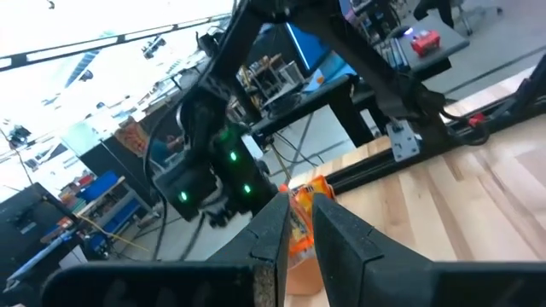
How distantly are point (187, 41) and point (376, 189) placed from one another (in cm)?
527.0

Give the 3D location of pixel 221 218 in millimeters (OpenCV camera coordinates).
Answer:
(-82, 95, 419)

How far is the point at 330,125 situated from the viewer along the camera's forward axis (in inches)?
138.39

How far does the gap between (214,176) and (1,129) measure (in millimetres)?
5053

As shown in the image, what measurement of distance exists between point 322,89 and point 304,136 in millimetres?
2872

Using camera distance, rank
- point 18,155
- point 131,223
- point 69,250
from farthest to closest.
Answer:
point 131,223
point 18,155
point 69,250

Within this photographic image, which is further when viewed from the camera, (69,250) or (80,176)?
(80,176)

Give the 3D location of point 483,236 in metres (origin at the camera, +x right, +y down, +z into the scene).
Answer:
(0.271, 0.105, 0.357)

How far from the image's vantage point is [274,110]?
1162mm

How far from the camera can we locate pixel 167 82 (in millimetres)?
5077

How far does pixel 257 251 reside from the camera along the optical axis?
2.43 inches

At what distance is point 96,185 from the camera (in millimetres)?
4210

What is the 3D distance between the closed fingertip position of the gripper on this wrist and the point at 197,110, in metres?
0.276

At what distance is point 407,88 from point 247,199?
346 mm

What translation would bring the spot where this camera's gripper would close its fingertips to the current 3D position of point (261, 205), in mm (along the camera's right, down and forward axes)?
(-31, 58, 315)

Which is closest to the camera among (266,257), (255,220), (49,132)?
(266,257)

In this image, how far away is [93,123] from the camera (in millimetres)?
4669

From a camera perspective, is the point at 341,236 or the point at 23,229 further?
the point at 23,229

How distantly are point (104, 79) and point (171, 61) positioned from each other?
3.797ft

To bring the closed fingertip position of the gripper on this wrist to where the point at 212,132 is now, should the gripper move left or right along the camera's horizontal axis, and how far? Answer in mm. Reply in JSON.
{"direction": "left", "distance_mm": 92}

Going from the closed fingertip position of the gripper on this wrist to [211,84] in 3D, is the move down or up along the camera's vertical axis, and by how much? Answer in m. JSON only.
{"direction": "up", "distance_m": 0.112}

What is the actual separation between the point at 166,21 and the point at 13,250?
374.8 cm

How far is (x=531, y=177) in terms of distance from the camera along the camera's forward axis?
381mm

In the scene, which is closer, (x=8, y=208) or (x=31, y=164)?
(x=8, y=208)

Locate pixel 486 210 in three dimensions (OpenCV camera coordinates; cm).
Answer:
(29.6, 7.6, 38.3)

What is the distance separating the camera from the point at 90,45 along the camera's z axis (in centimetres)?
397.5

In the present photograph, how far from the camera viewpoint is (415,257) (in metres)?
0.059
